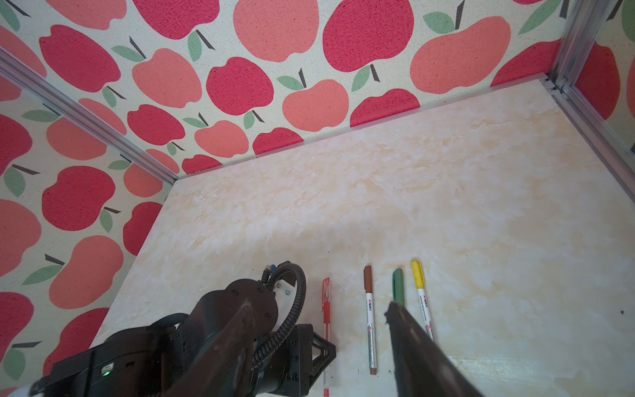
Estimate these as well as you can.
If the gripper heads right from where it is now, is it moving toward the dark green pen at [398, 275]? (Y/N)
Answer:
Y
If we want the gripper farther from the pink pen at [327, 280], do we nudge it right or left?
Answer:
left
